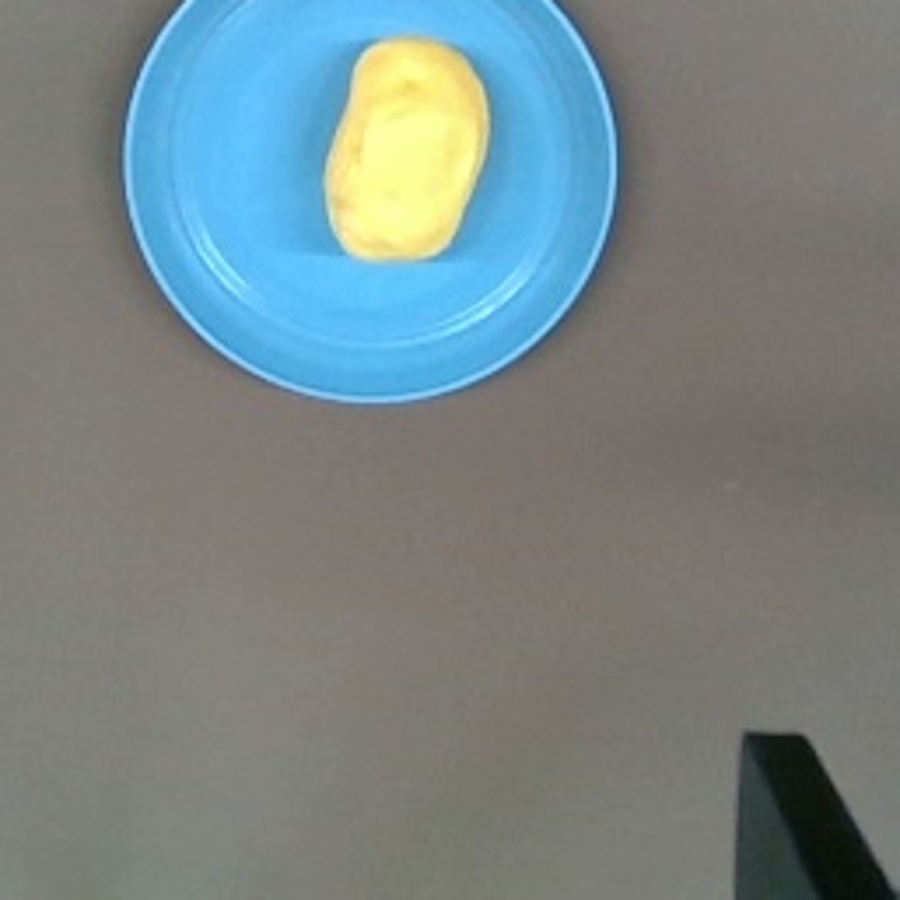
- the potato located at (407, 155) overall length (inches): 3.4
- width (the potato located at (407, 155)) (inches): 2.2
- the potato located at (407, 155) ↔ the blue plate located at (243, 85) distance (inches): 3.3
